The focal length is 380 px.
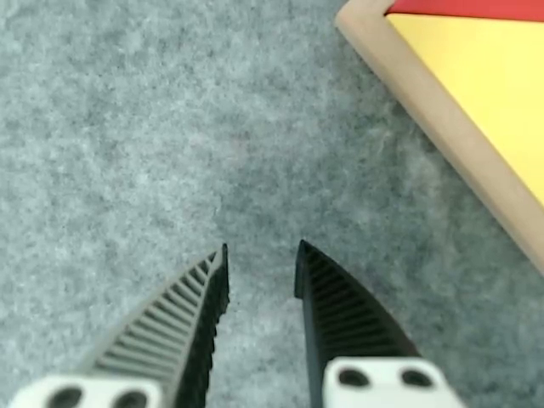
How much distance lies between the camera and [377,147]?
0.391ft

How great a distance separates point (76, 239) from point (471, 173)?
0.420ft

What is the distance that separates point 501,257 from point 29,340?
158mm

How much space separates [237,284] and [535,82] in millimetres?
109

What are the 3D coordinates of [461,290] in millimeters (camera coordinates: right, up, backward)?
(60, -26, -121)

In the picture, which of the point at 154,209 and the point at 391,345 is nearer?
the point at 391,345

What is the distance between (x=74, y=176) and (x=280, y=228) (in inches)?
2.74

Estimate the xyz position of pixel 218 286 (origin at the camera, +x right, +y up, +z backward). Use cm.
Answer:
(-1.5, -2.3, -10.7)

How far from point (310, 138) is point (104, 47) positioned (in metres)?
0.072

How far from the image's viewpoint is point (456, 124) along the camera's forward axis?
0.382ft

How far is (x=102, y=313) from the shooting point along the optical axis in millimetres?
130

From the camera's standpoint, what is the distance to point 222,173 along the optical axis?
123 mm

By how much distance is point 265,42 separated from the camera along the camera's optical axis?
11.9 centimetres

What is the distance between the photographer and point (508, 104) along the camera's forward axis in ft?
0.375

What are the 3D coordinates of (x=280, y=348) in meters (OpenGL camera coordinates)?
(0.003, -0.047, -0.126)

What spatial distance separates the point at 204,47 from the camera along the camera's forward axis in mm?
120

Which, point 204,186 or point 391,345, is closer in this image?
point 391,345

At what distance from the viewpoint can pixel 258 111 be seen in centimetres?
12.1

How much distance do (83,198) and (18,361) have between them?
62mm

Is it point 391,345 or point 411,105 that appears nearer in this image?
point 391,345

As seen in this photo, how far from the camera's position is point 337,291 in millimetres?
95
